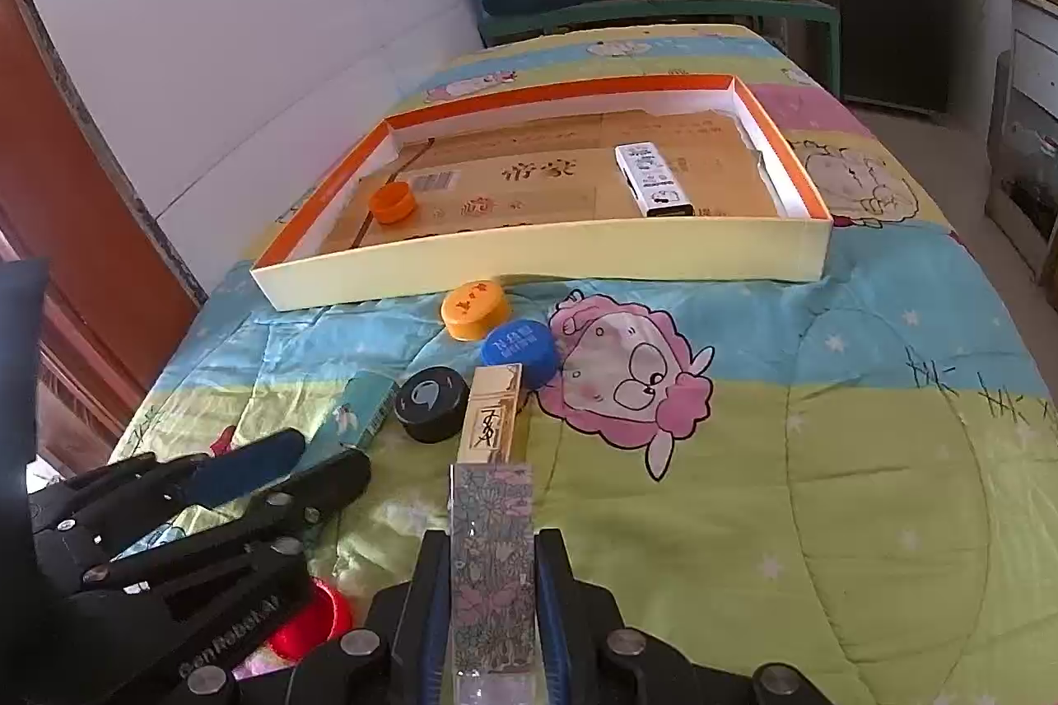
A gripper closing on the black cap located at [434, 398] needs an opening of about 2.9 cm.
